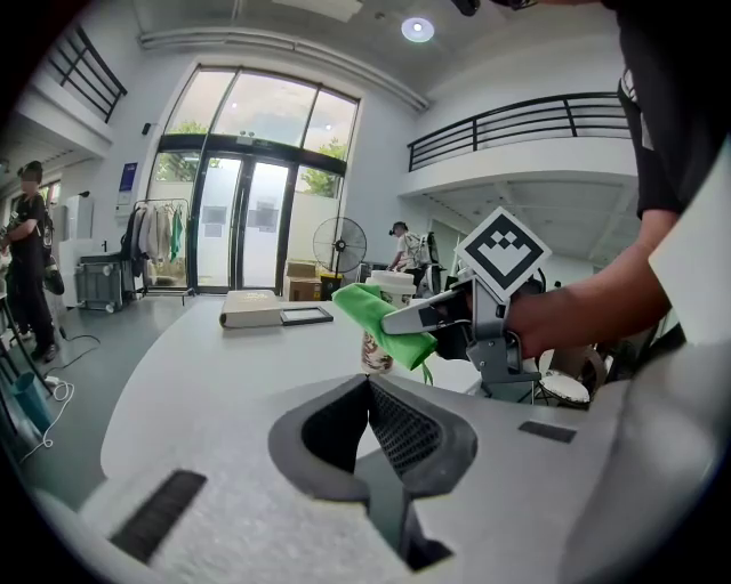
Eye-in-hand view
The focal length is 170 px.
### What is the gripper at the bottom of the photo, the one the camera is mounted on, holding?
Nothing that can be seen.

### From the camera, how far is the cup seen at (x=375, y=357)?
305 millimeters.

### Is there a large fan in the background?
Yes, near the glass doors.

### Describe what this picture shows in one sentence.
A gripper faces a white table in a bright, high-ceilinged room, where a person's arm with a second gripper holds a green item near a patterned cup, with glass doors, a fan and other people in the background.

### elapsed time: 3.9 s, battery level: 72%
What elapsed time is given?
3.9 s

